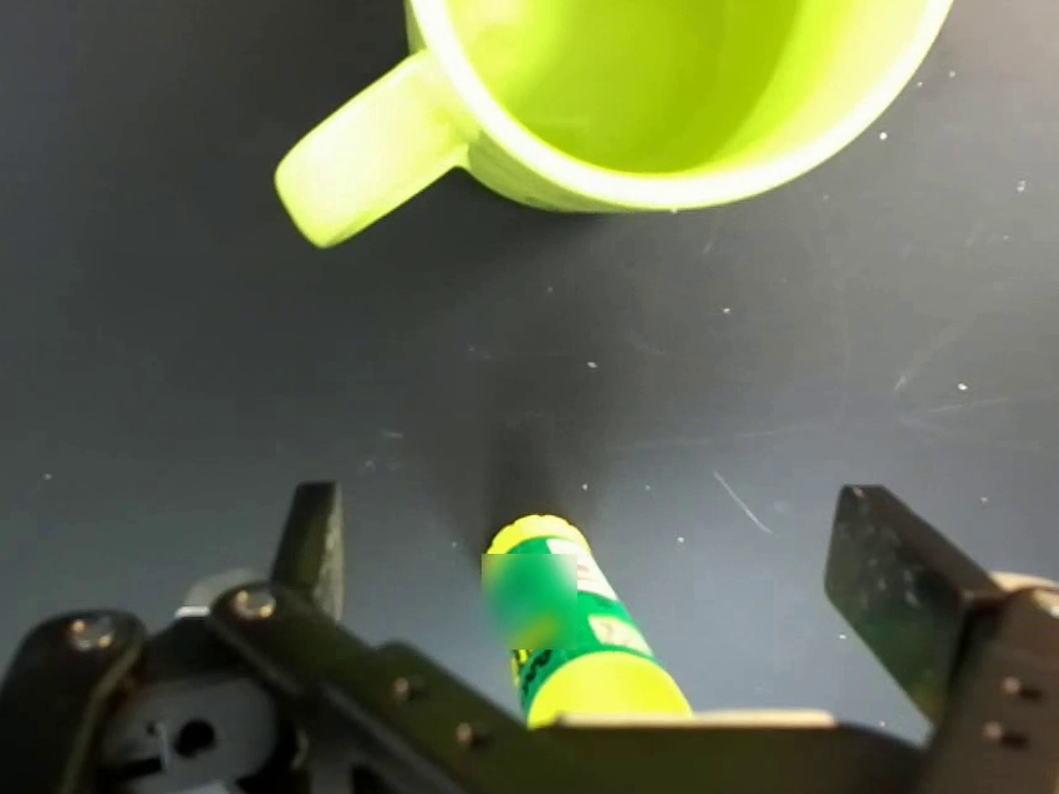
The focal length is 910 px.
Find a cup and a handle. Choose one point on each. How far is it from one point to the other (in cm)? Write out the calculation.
Cup: pixel (622, 85), depth: about 23.6 cm
Handle: pixel (385, 147), depth: about 16.4 cm
Offset in the image plane: about 6.9 cm
Depth offset = 23.6 - 16.4 = 7.2 cm
Straight-line distance = sqrt(offset in the image plane^2 + depth offset^2) = sqrt(6.9^2 + 7.2^2) = 10.0 cm
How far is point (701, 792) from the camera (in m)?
0.086
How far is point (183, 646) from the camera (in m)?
0.115
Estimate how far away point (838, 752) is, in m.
0.092
